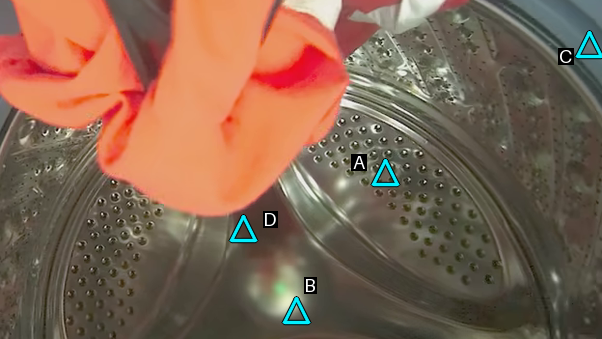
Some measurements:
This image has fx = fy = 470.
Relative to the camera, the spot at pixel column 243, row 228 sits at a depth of 50.1 centimetres.
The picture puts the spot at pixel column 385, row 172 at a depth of 51.9 centimetres.
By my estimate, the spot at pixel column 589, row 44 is 23.7 centimetres from the camera.
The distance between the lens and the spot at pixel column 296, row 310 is 47.6 centimetres.
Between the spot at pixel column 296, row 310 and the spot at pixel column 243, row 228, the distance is 9.6 centimetres.
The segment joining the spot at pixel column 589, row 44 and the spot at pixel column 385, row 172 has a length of 29.1 centimetres.
